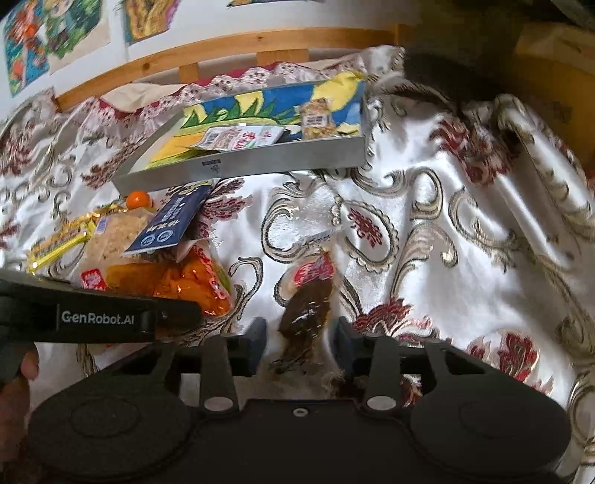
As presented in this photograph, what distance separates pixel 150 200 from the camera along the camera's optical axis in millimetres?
304

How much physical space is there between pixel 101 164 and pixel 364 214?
547 millimetres

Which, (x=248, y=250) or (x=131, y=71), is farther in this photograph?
(x=131, y=71)

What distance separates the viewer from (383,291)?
0.633 feet

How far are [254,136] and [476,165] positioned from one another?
0.908ft

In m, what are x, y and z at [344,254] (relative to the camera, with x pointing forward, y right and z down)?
(0.204, 0.032, -0.002)

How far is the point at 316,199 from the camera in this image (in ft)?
0.806

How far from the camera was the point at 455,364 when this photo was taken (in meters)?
0.073

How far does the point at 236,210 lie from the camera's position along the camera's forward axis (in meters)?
0.244

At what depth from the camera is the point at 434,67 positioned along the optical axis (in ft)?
0.761

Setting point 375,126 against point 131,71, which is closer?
point 375,126

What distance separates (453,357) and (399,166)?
0.850 ft

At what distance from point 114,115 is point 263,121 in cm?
35.4

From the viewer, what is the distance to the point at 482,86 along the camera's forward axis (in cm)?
23.3

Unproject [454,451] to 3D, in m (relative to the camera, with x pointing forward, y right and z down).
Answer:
(0.037, 0.029, 0.037)

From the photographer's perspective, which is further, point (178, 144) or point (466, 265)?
point (178, 144)

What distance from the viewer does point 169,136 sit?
1.456ft

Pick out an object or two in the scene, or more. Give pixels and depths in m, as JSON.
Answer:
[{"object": "wooden bed rail", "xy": [224, 48], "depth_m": 0.485}, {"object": "dark brown snack pack", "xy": [306, 302], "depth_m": 0.162}]
